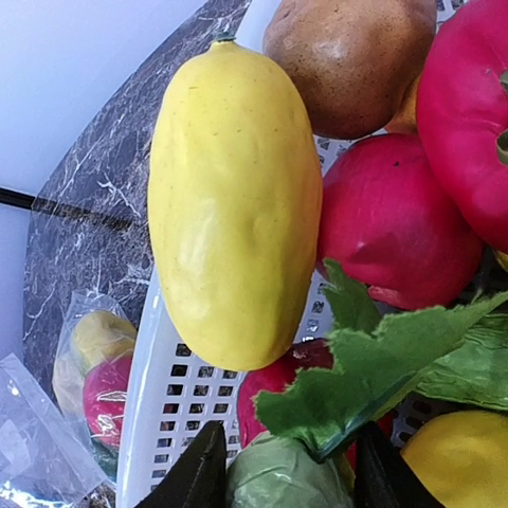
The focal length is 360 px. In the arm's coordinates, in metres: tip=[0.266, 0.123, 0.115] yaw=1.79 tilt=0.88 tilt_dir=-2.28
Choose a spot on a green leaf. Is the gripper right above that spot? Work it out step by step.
Green leaf: at (327, 404)
Where the gripper would land: (292, 438)
Gap right in the picture: about 0.019 m
Gap up in the picture: about 0.014 m
Picture right, in the arm's axes = (cos(yaw), sin(yaw)) = (cos(1.79), sin(1.79)) = (-0.217, 0.976)
Picture up, in the arm's axes = (-sin(yaw), cos(yaw)) = (-0.976, -0.217)
Move = gap right * picture right + gap up * picture up = 0.019 * (-0.217, 0.976) + 0.014 * (-0.976, -0.217) = (-0.018, 0.016) m
Goal = tip + move = (0.266, 0.123) + (-0.018, 0.016) = (0.248, 0.139) m
Distance to move = sqrt((-0.018)^2 + 0.016^2) = 0.024 m
Lined up (within 0.02 m)? 0.024 >= 0.02, so no
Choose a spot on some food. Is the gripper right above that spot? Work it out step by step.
Food: at (235, 184)
Where the gripper would land: (292, 438)
Gap right in the picture: about 0.000 m
Gap up in the picture: about 0.068 m
Picture right, in the arm's axes = (cos(yaw), sin(yaw)) = (cos(1.79), sin(1.79)) = (-0.217, 0.976)
Picture up, in the arm's axes = (-sin(yaw), cos(yaw)) = (-0.976, -0.217)
Move = gap right * picture right + gap up * picture up = 0.000 * (-0.217, 0.976) + 0.068 * (-0.976, -0.217) = (-0.066, -0.015) m
Goal = tip + move = (0.266, 0.123) + (-0.066, -0.015) = (0.200, 0.108) m
Distance to move = sqrt((-0.066)^2 + (-0.015)^2) = 0.068 m
Lined up (within 0.02 m)? 0.068 >= 0.02, so no
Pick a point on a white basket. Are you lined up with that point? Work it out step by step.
White basket: at (179, 392)
Where the gripper would land: (292, 438)
Gap right in the picture: about -0.083 m
Gap up in the picture: about 0.001 m
Picture right, in the arm's axes = (cos(yaw), sin(yaw)) = (cos(1.79), sin(1.79)) = (-0.217, 0.976)
Picture up, in the arm's axes = (-sin(yaw), cos(yaw)) = (-0.976, -0.217)
Move = gap right * picture right + gap up * picture up = -0.083 * (-0.217, 0.976) + 0.001 * (-0.976, -0.217) = (0.017, -0.081) m
Goal = tip + move = (0.266, 0.123) + (0.017, -0.081) = (0.283, 0.042) m
Distance to move = sqrt(0.017^2 + (-0.081)^2) = 0.083 m
Lined up (within 0.02 m)? 0.083 >= 0.02, so no
